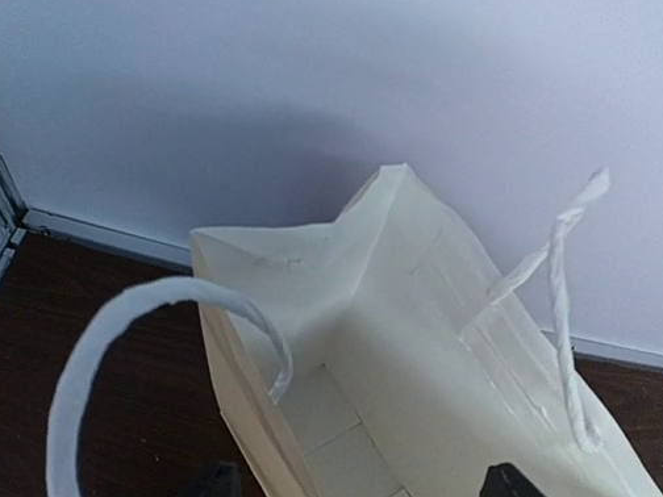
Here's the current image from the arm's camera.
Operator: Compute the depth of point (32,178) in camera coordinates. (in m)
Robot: 0.415 m.
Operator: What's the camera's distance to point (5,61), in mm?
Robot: 295 mm.
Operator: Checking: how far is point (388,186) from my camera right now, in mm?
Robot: 198 mm.
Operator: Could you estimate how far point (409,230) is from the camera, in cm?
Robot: 20.9 cm.
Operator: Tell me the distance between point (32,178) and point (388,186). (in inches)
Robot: 16.7 in.
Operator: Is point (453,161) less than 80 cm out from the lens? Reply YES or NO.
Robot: YES.
